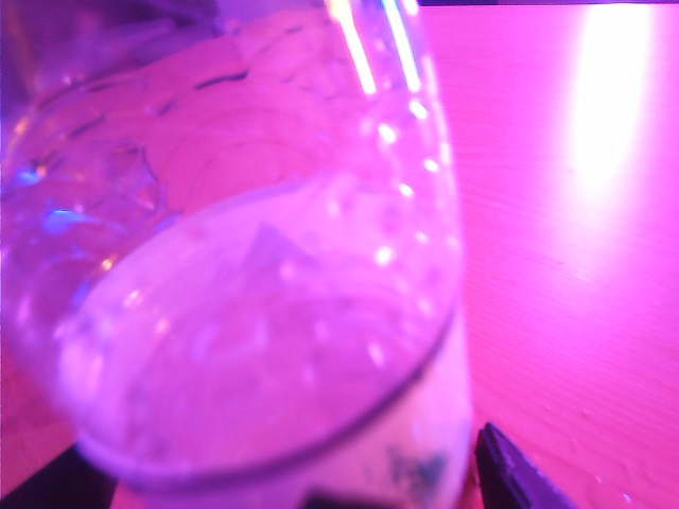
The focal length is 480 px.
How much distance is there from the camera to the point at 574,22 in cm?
55.9

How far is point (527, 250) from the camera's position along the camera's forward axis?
0.265 metres

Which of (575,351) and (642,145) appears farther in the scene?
(642,145)

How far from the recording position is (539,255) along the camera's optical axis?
261mm

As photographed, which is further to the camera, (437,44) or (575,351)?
(437,44)

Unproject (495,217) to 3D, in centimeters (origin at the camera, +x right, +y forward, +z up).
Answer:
(9.1, 29.4, 2.1)

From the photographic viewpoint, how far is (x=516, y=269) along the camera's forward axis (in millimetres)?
256

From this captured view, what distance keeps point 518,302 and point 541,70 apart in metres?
0.318

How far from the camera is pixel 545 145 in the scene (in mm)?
351

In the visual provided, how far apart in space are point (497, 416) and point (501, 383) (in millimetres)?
16

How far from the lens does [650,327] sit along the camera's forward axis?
21.3 cm

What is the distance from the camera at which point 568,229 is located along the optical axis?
0.898ft

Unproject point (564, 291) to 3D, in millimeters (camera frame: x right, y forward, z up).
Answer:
(108, 238, -19)

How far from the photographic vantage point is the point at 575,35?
1.725ft

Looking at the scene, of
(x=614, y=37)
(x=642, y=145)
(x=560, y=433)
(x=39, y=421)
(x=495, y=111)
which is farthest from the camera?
(x=614, y=37)

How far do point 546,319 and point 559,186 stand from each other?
0.120 m

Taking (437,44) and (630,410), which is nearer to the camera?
(630,410)

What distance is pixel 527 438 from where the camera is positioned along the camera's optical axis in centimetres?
18.2

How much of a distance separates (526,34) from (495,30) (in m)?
0.047

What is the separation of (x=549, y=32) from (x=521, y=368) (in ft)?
1.571

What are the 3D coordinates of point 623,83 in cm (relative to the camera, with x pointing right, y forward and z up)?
(23.6, 41.1, 14.4)

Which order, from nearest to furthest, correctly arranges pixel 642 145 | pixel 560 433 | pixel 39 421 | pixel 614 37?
pixel 560 433, pixel 39 421, pixel 642 145, pixel 614 37

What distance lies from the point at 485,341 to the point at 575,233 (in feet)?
0.313
